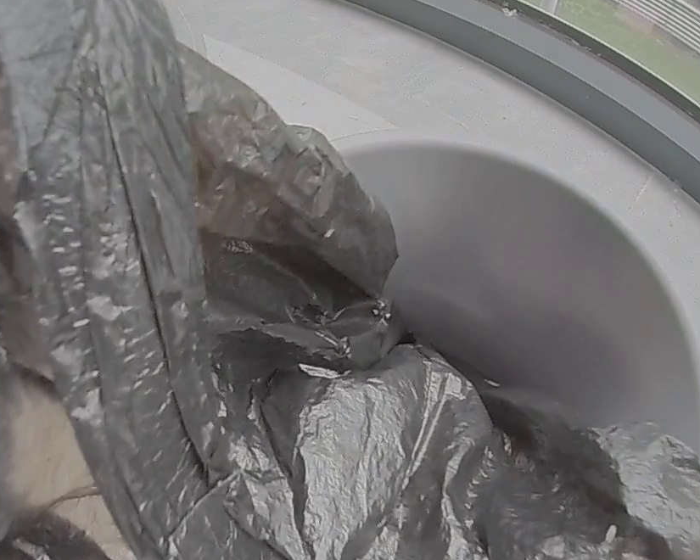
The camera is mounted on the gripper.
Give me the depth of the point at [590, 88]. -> 0.496 m
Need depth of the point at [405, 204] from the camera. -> 0.215 m
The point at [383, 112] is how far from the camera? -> 0.530 m
